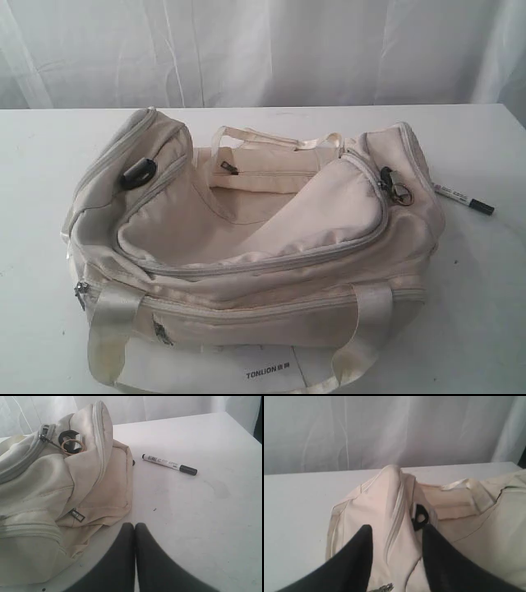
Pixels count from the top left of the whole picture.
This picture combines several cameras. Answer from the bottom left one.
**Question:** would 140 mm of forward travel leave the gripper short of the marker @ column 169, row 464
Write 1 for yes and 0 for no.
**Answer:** 1

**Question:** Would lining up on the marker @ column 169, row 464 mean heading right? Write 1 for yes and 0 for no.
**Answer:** 1

